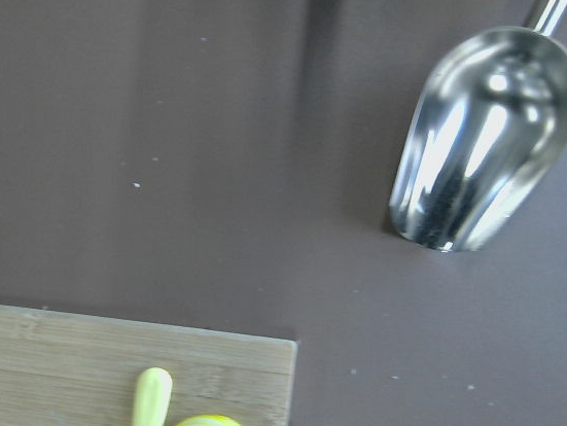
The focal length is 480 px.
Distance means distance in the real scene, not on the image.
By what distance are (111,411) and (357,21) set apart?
1.074 ft

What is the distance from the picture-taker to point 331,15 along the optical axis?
1.175 feet

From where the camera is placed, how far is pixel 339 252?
0.341 m

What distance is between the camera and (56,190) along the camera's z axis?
348 mm

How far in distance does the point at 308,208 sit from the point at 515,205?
0.137 meters

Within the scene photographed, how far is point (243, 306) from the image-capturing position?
0.338 meters

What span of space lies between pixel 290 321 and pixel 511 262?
0.529 ft

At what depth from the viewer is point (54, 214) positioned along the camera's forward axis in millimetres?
346

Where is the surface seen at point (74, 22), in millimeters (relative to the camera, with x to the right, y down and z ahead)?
(-159, -145, 360)

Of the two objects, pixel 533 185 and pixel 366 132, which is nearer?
pixel 533 185

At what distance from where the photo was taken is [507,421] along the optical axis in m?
0.329

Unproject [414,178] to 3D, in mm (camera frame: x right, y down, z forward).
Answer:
(88, -23, 323)

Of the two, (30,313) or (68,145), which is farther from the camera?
(68,145)

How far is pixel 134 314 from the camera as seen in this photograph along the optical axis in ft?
1.107

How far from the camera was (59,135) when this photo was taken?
1.154 feet

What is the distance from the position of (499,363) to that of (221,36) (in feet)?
1.012

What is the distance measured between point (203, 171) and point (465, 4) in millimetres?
228

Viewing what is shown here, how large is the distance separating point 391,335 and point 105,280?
209 mm

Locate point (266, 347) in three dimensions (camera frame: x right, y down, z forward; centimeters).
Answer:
(-1.2, 9.1, 32.0)

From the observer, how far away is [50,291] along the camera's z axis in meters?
0.340
